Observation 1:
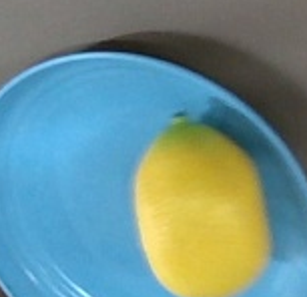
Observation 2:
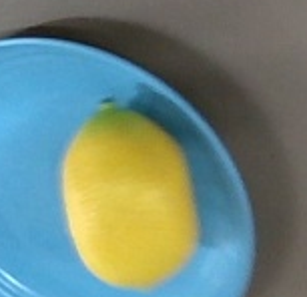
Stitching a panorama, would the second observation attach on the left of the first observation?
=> no
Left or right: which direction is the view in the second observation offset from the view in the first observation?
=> right
